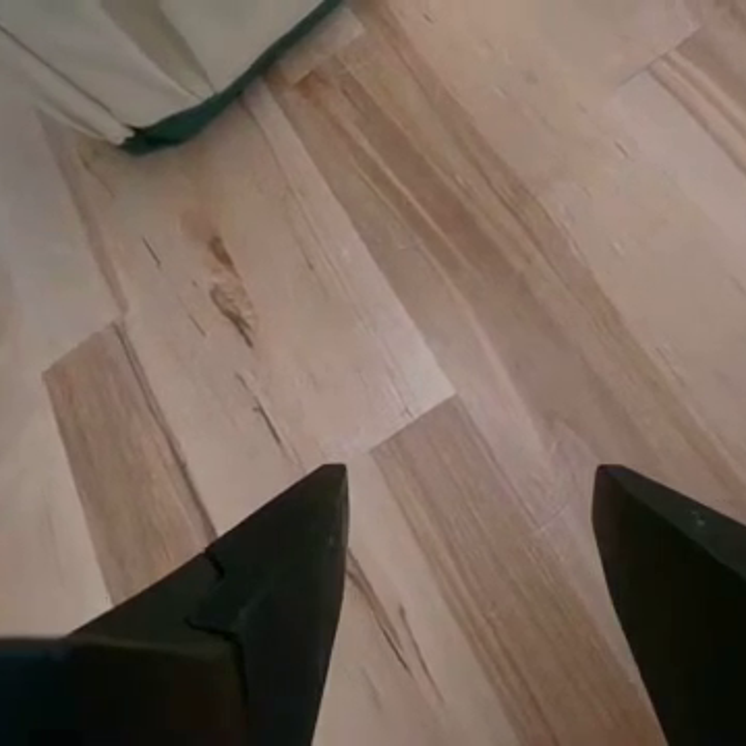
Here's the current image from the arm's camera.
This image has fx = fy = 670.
The end effector reaches the bag located at (160, 65) with its fingertips after moving ten centimetres to the left, eight centimetres up and sixteen centimetres forward.
